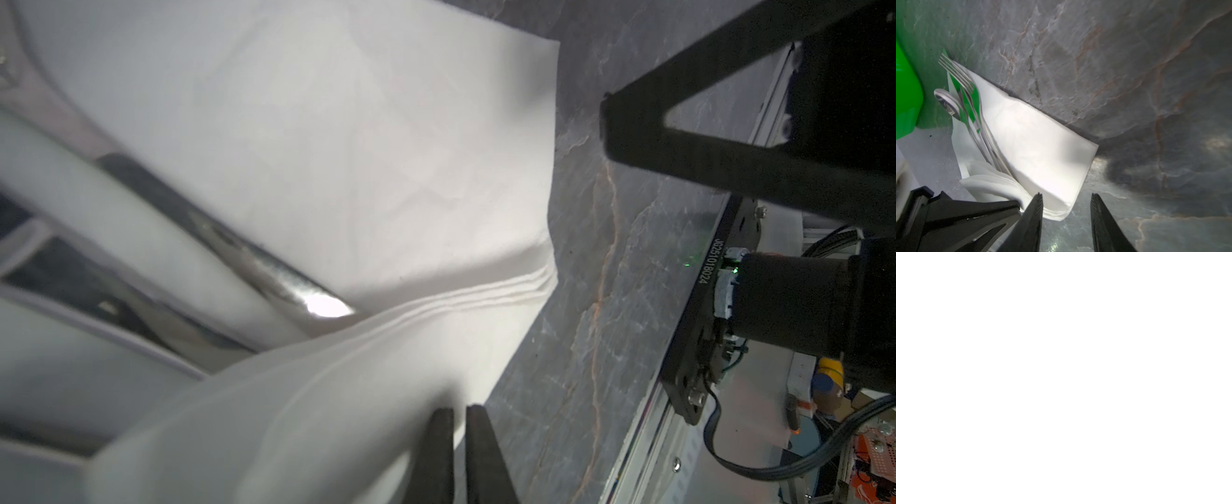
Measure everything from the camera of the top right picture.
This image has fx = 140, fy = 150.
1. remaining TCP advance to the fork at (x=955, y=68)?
10.8 centimeters
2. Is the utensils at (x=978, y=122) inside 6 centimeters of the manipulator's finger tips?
Nope
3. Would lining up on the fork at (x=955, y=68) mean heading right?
Nope
